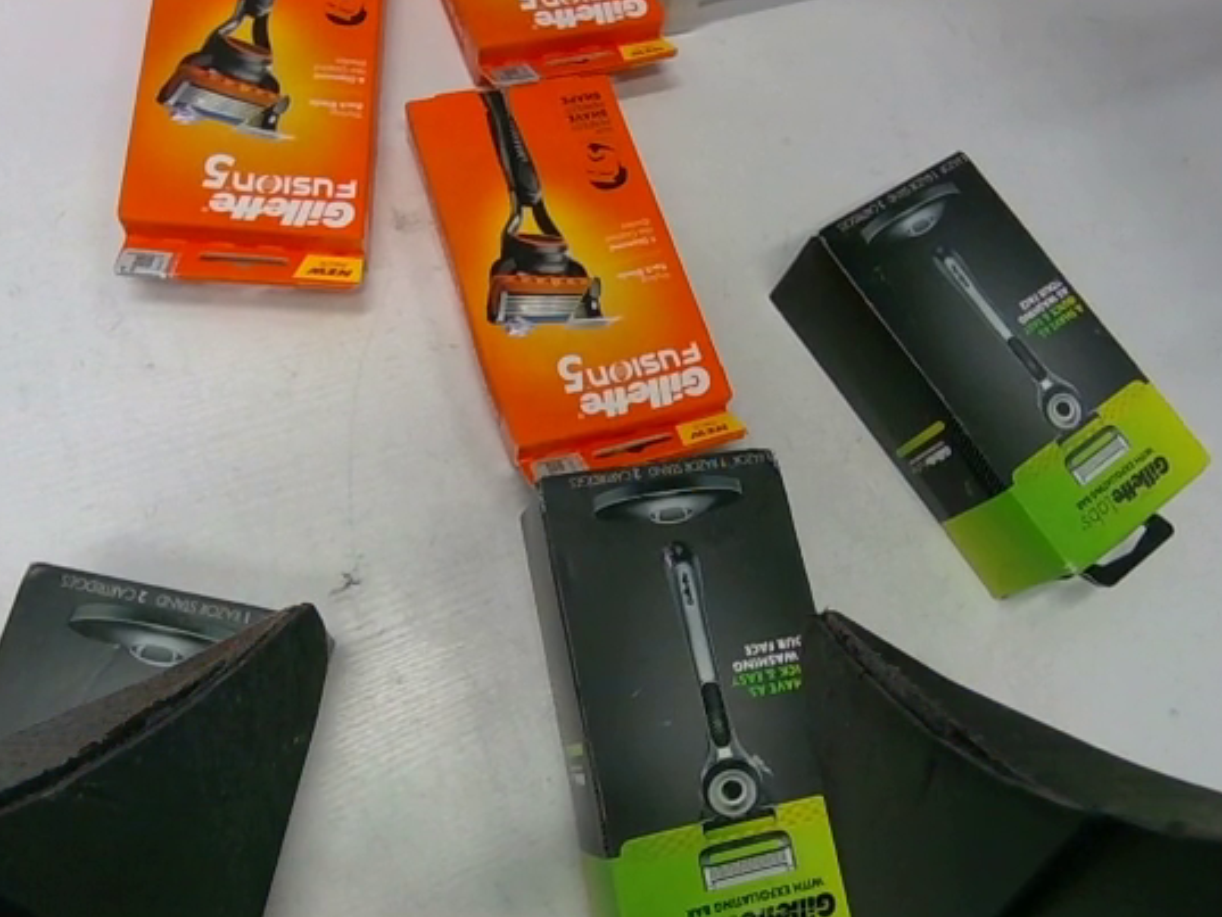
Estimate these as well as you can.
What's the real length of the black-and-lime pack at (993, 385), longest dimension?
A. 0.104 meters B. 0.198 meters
B

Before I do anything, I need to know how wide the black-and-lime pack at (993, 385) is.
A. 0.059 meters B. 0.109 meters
B

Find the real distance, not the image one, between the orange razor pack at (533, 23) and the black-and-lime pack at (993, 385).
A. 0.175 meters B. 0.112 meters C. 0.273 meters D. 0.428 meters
C

